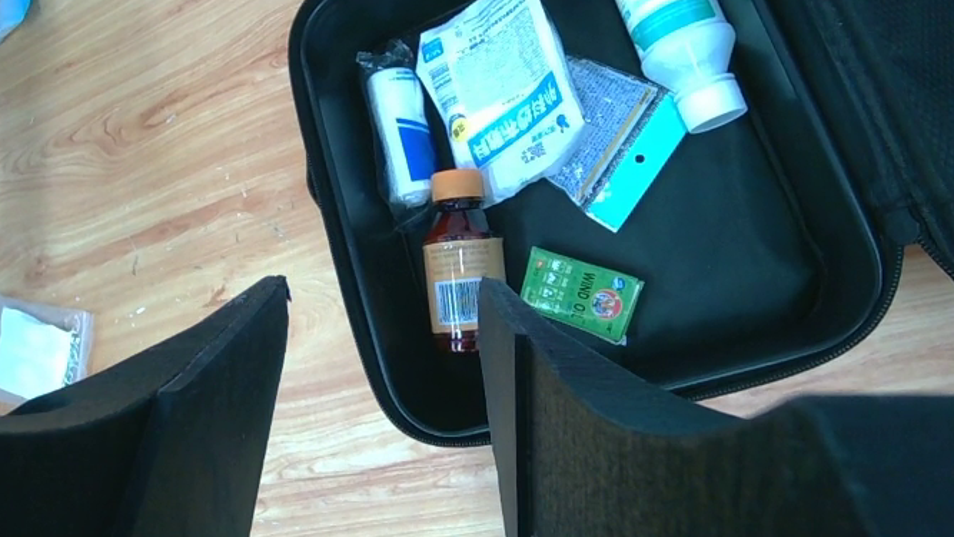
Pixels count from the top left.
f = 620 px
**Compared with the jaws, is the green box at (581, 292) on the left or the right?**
Confirmed: right.

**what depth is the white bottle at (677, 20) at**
0.298 metres from the camera.

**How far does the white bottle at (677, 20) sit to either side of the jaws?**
Estimate: 0.138 metres to the right.

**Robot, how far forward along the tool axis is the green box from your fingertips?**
It's 0.094 metres.

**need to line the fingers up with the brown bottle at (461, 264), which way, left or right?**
Right, I think.

